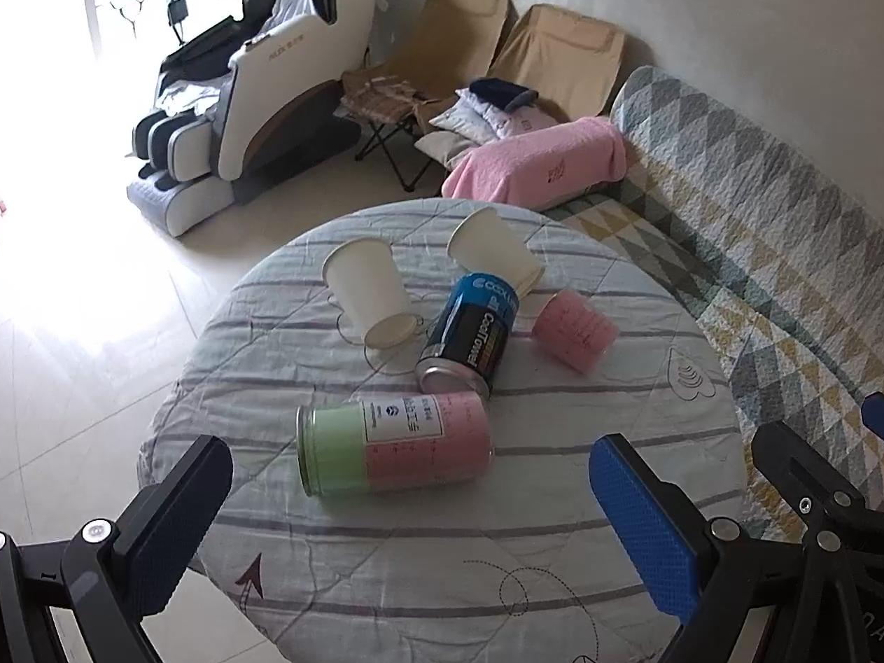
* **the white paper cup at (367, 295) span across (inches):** 2.5
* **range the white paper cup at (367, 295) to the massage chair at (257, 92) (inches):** 57.5
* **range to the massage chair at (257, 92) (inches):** 56.8
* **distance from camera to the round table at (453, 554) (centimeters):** 27.7
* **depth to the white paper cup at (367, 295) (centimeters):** 37.8
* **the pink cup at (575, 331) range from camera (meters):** 0.362
